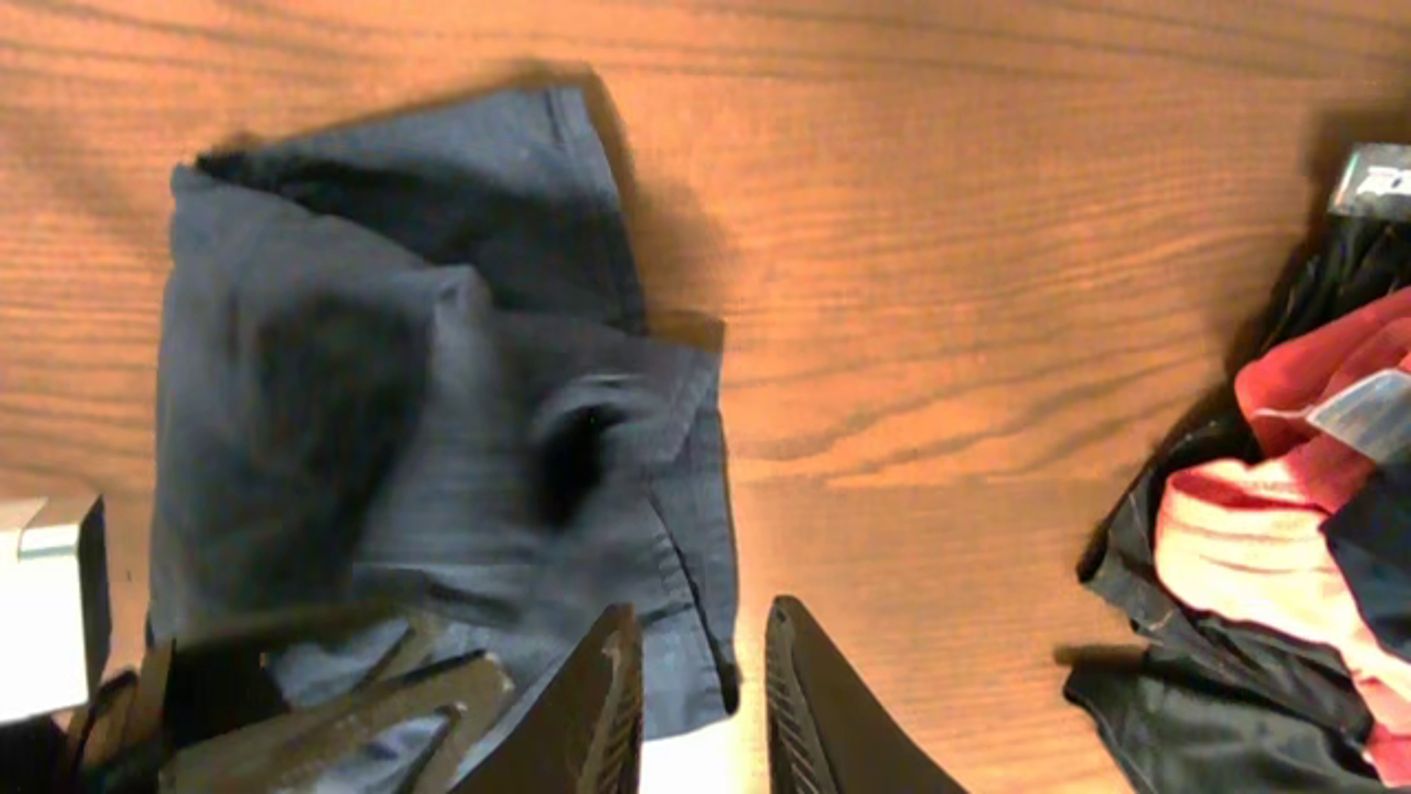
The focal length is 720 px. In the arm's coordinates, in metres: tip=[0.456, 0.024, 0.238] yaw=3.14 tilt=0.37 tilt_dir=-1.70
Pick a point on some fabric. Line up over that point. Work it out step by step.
Fabric: at (444, 448)
Where the gripper would land: (675, 440)
Offset right in the image: about -0.100 m
Offset up in the image: about -0.001 m
Image right, in the arm's axes = (cos(yaw), sin(yaw)) = (cos(3.14), sin(3.14)) = (-1.000, 0.002)
Image up, in the arm's axes = (-sin(yaw), cos(yaw)) = (-0.002, -1.000)
Move = offset right * image right + offset up * image up = -0.100 * (-1.000, 0.002) + (-0.001) * (-0.002, -1.000) = (0.100, 0.001) m
New position = tip + move = (0.456, 0.024) + (0.100, 0.001) = (0.556, 0.025) m
Distance to move = sqrt(0.100^2 + 0.001^2) = 0.100 m
Already lined up (within 0.02 m)? 0.100 >= 0.02, so no
